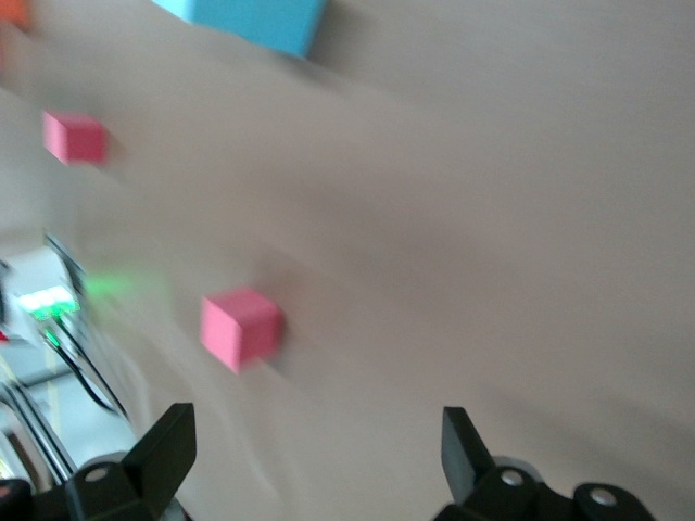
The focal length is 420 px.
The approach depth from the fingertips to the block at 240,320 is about 11 in.
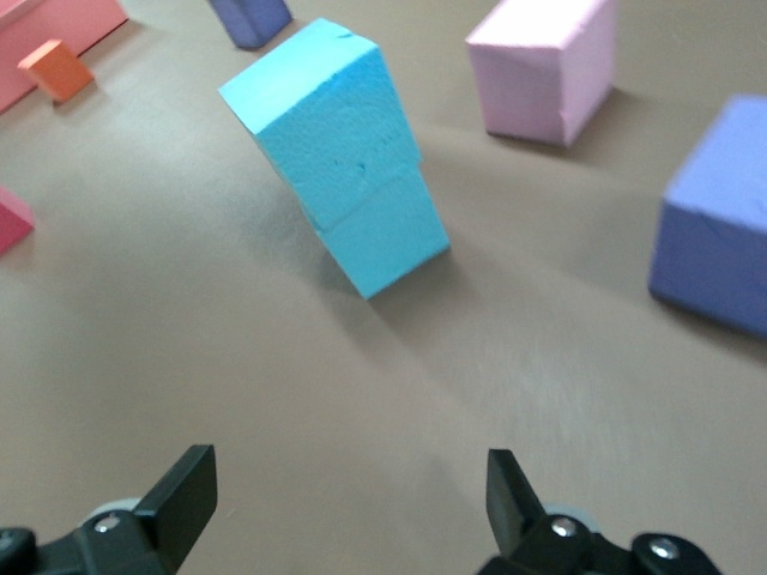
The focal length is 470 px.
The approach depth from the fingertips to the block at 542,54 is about 4 in.
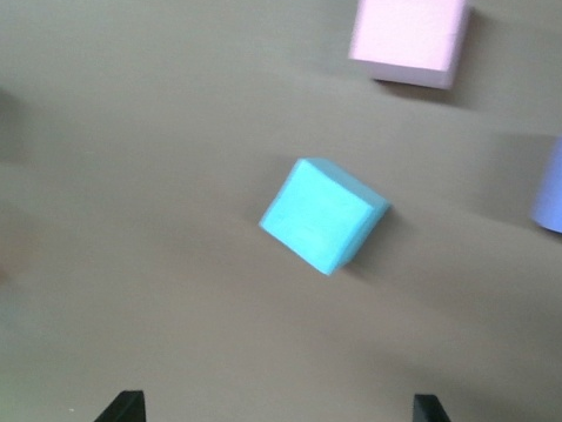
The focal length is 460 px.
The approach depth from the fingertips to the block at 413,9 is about 5 in.
